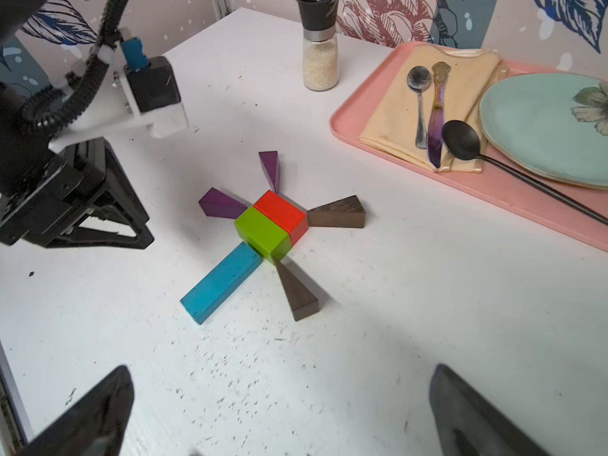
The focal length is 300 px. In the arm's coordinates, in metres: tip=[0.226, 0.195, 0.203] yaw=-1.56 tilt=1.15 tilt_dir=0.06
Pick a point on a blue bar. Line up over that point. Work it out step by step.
Blue bar: at (238, 265)
Spot straight below the gripper: (308, 437)
Offset right in the image ≈ -0.068 m
Offset up in the image ≈ 0.142 m
Image right, in the arm's axes = (cos(yaw), sin(yaw)) = (cos(-1.56), sin(-1.56)) = (0.011, -1.000)
Image up, in the arm's axes = (-sin(yaw), cos(yaw)) = (1.000, 0.011)
Move = offset right × image right + offset up × image up = -0.068 × (0.011, -1.000) + 0.142 × (1.000, 0.011) = (0.141, 0.070) m
Target = tip + move = (0.226, 0.195) + (0.141, 0.070) = (0.367, 0.265) m
Length of the move = √(0.141² + 0.070²) = 0.157 m
Lined up to begin with (within 0.02 m)? 0.157 ≥ 0.02, so no
